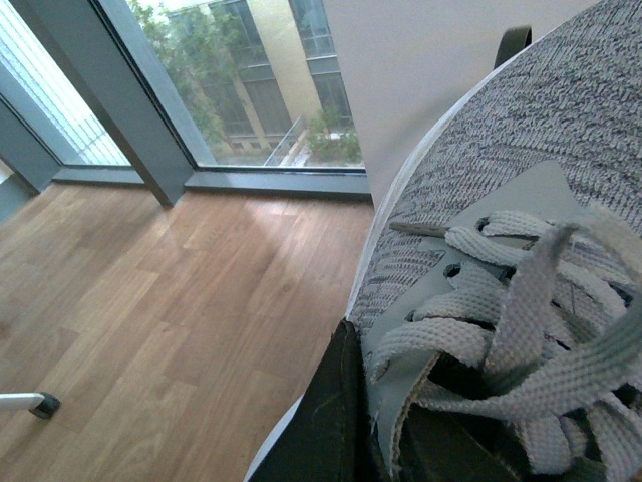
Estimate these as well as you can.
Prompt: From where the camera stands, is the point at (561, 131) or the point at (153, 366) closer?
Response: The point at (561, 131).

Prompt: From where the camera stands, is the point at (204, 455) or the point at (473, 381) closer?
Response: The point at (473, 381).

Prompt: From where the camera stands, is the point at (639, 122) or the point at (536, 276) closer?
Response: The point at (536, 276).

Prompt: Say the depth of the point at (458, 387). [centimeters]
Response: ~7.1 cm.

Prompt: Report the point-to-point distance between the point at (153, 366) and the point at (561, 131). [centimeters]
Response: ~107.4 cm.

